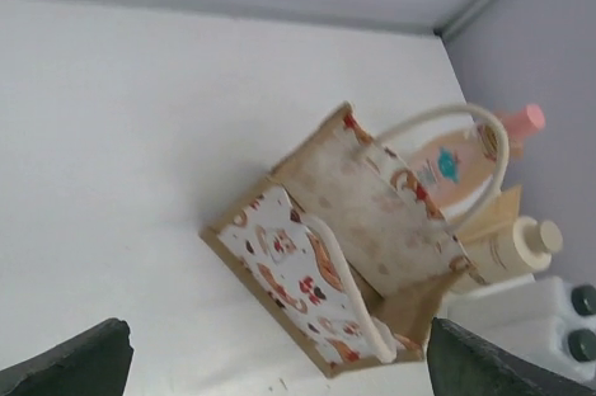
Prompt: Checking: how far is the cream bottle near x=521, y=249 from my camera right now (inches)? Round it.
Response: 23 in.

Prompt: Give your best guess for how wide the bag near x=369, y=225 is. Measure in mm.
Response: 203 mm.

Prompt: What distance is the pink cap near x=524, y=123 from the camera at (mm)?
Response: 545 mm.

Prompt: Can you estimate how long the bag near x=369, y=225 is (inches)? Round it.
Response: 12 in.

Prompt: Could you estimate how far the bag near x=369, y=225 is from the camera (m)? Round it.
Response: 0.57 m.

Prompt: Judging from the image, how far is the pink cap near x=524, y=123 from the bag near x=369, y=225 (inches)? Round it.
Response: 8 in.

